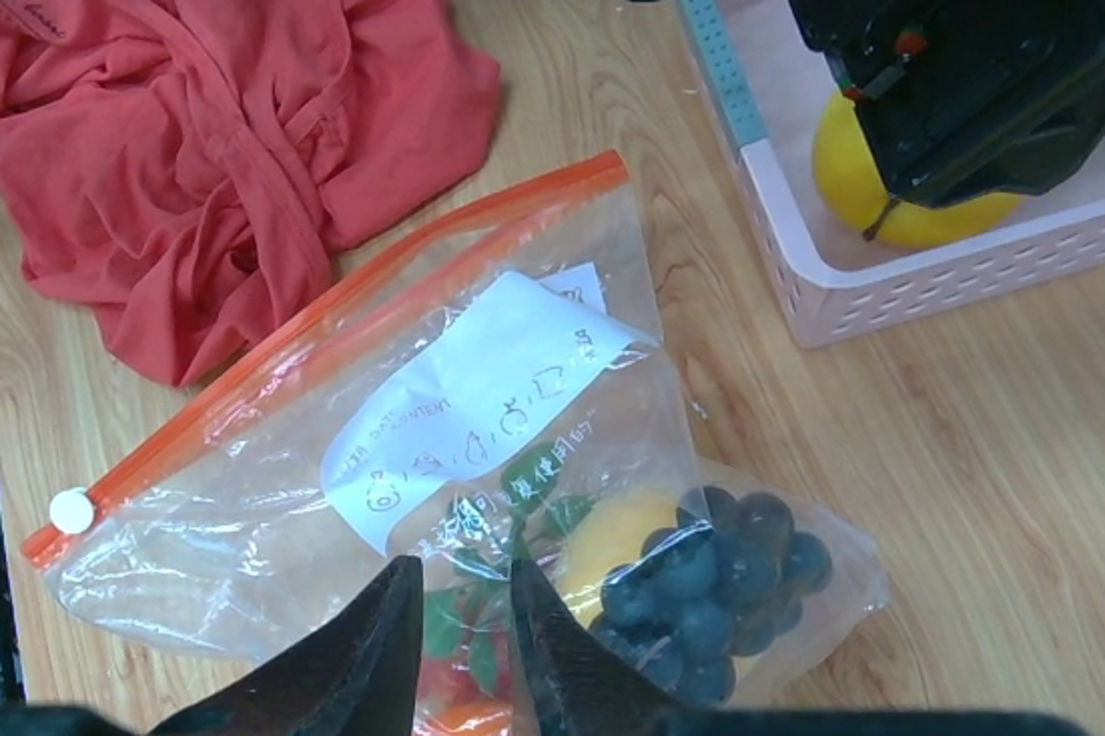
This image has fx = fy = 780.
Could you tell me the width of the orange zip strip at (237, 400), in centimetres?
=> Roughly 2.4 cm
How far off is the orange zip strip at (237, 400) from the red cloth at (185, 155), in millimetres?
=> Roughly 191 mm
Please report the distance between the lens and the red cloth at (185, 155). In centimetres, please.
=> Roughly 38.2 cm
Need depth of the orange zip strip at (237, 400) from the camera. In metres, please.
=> Roughly 0.262 m
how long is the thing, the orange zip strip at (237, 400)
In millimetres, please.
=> Roughly 217 mm
